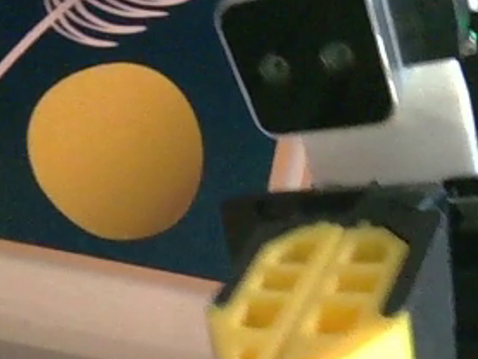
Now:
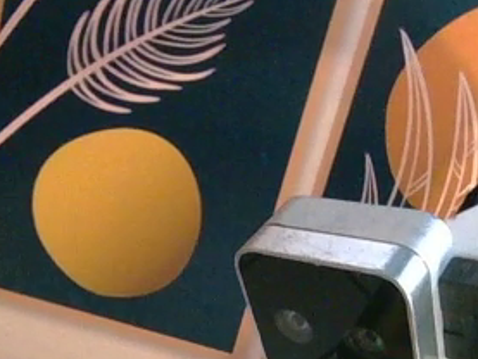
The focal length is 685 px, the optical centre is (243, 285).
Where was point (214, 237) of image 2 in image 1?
[217, 171]
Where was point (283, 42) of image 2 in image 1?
out of view
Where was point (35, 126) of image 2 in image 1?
[20, 70]
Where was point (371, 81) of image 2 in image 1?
out of view
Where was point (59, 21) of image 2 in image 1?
out of view
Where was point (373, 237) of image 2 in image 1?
moved
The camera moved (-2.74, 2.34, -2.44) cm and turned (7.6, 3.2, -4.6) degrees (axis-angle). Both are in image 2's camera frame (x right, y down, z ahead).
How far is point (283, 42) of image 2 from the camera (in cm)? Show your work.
Match in image 1: out of view, so can't triangulate
Depth ~ 65.2 cm
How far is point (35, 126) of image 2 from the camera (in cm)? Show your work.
Match in image 1: (20, 70)
Lens distortion: small
With the camera's turn undone = (20, 70) rotated by (-7.6, -3.2, 4.6) degrees = (-1, 145)
Parallax in x = -1 - 35 = -36 px
Pixels from centre = -1 - 243 = -244 px
Depth = (focal length * move right - pixels from centre * move ahead) / parallax = (685 * (-2.74) - (-244) * (-2.44)) / (-36) = (-1876.9 - 595.36) / (-36) = -2472.26 / (-36) = 68.7 cm
